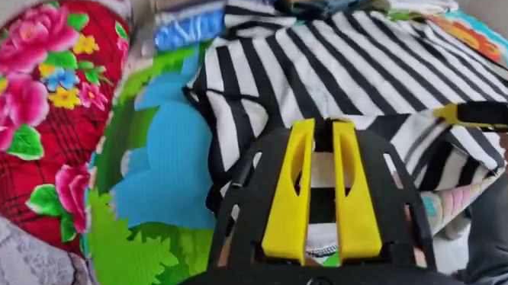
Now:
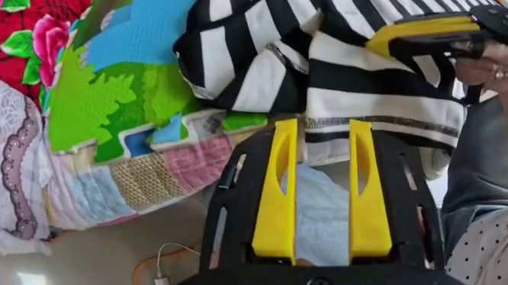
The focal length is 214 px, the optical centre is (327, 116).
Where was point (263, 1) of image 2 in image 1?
hidden
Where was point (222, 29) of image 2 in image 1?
hidden
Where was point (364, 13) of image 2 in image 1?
hidden
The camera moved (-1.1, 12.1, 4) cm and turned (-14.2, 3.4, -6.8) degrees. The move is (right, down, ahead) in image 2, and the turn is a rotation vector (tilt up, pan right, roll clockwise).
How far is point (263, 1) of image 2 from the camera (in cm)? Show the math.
In image 1: hidden, so can't triangulate
Depth ≈ 28.7 cm
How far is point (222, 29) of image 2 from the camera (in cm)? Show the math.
In image 1: hidden, so can't triangulate
Depth ≈ 23.5 cm
